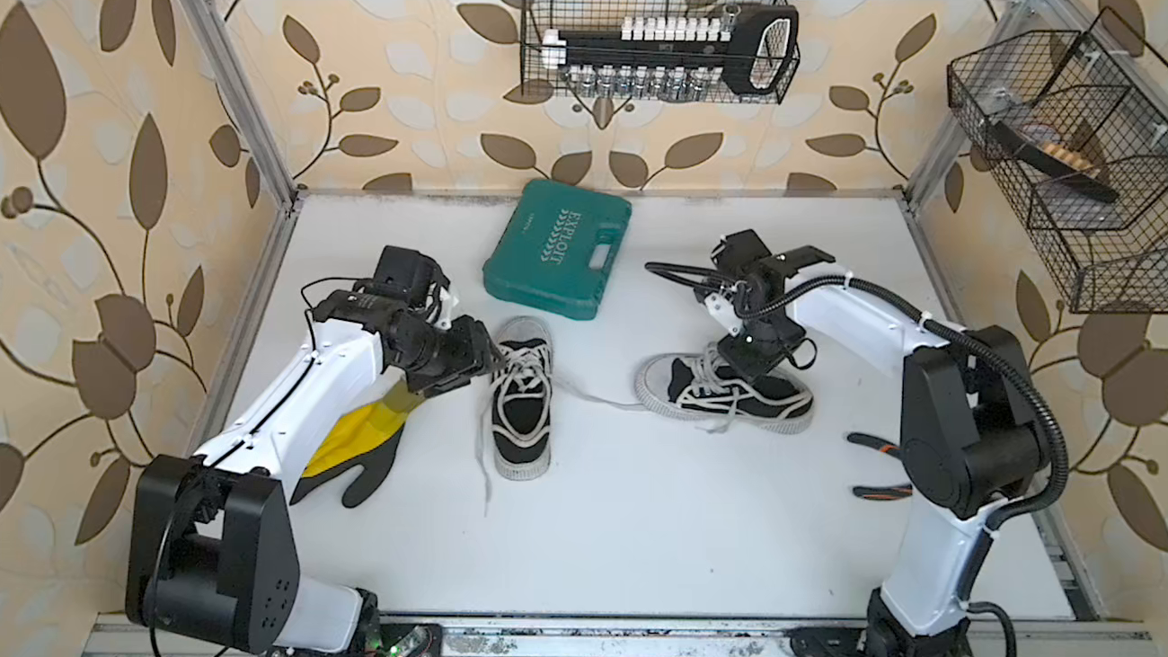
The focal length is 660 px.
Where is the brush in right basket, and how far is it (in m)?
(1041, 146), 0.762 m
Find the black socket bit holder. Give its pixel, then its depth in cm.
(749, 50), 85.6 cm
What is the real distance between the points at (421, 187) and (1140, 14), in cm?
107.6
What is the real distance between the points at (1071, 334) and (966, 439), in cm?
54.8
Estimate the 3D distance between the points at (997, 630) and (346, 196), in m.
1.129
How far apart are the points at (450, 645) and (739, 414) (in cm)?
45.9
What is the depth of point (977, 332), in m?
0.535
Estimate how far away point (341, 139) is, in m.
1.177
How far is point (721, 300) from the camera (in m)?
1.086
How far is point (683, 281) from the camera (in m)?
0.892
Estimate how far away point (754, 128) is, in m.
1.153
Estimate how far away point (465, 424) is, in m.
0.942
